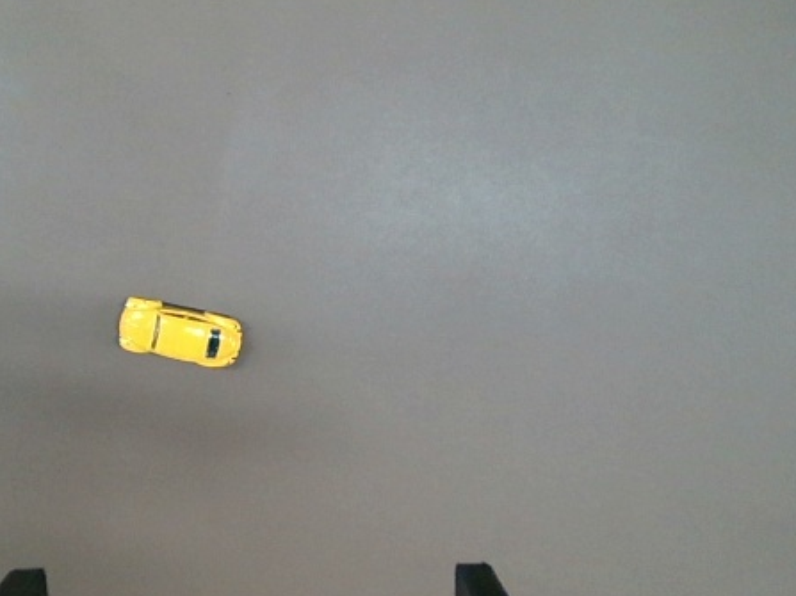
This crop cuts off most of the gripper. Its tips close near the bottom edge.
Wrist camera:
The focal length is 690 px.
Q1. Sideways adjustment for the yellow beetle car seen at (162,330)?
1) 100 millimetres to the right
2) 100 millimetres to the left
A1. 2

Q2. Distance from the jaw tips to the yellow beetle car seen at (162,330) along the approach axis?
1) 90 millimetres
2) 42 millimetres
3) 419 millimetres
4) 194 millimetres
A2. 3

